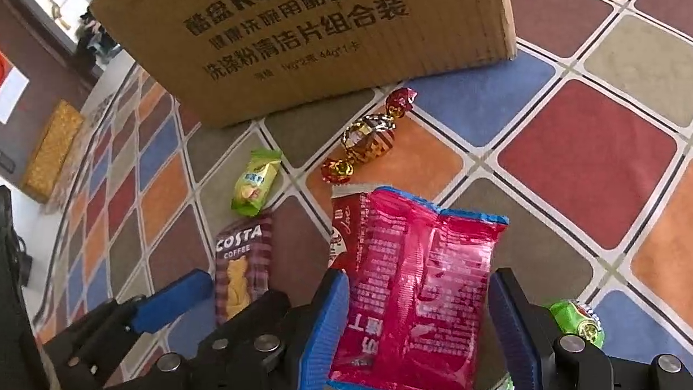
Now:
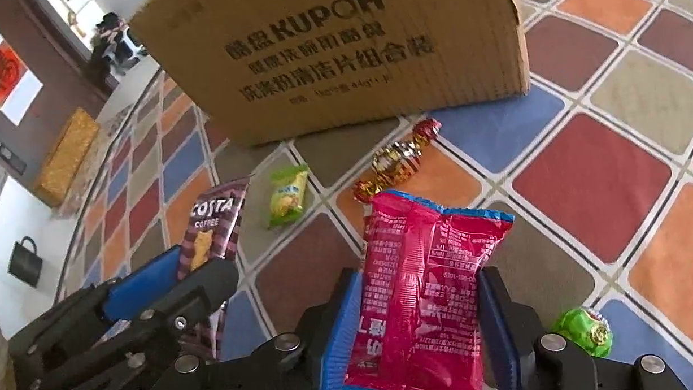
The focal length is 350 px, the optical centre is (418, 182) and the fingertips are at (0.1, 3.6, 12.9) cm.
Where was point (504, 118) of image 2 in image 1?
[487, 86]
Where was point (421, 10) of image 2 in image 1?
out of view
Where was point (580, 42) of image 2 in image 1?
[571, 6]
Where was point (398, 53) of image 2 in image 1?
[367, 17]
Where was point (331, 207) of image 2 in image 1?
[300, 189]
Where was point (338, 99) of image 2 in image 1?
[305, 71]
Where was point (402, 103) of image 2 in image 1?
[375, 73]
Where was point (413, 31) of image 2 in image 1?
out of view
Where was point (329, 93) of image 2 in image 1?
[296, 66]
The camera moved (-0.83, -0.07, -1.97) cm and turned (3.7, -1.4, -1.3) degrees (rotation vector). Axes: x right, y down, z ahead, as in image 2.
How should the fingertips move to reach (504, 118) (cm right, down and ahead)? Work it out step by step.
Same point in image 1: (487, 86)
Lens distortion: small
Corrected for the turn = (487, 86) rotated by (-3.7, 1.4, 1.3) degrees = (497, 111)
Disparity in x = 497 − 504 = -7 px, too small to triangulate
Estimated depth ≈ 20.2 cm
Right of the camera ≈ 5.1 cm
Down from the camera ≈ -3.8 cm
Offset = (right, down, depth) − fingertips = (5.1, -3.8, 20.2) − (0.1, 3.6, 12.9) = (5.0, -7.4, 7.3) cm
Between the fingers? no
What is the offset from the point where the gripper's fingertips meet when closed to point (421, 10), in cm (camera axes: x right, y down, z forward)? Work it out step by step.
Same point in image 1: out of view, so can't triangulate
Estimated depth ≈ 15.3 cm
Right of the camera ≈ 0.1 cm
Down from the camera ≈ -8.3 cm
Offset = (right, down, depth) − fingertips = (0.1, -8.3, 15.3) − (0.1, 3.6, 12.9) = (0.0, -11.9, 2.4) cm
Between the fingers? no
